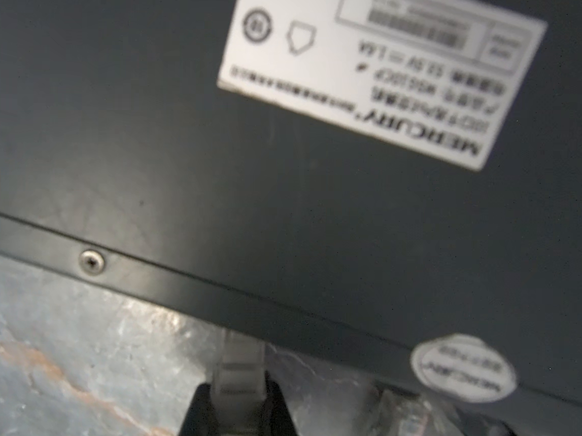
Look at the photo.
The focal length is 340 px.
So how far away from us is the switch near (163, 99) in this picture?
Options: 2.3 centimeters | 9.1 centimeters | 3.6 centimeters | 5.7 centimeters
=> 5.7 centimeters
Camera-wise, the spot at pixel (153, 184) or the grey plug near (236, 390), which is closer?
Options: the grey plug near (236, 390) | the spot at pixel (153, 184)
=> the spot at pixel (153, 184)
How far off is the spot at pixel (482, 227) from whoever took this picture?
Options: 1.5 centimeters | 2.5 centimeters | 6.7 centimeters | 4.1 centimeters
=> 6.7 centimeters
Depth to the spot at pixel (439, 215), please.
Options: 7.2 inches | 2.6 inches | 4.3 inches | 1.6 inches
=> 2.6 inches
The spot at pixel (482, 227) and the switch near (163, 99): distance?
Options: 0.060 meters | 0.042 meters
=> 0.060 meters
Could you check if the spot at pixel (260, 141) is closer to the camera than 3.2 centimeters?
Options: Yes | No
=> No
